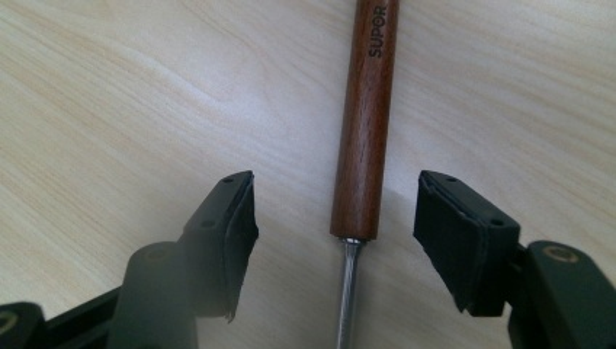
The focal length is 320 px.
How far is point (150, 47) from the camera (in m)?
0.142
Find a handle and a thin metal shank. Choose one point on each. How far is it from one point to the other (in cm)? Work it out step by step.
Handle: at (363, 122), depth ≈ 11.4 cm
Thin metal shank: at (346, 291), depth ≈ 11.0 cm
Gap in the image plane ≈ 6.0 cm
Depth gap = 11.4 - 11.0 = 0.4 cm
Straight-line distance = sqrt(gap in the image plane^2 + depth gap^2) = sqrt(6.0^2 + 0.4^2) = 6.0 cm
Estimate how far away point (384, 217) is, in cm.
12.4
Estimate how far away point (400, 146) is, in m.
0.128
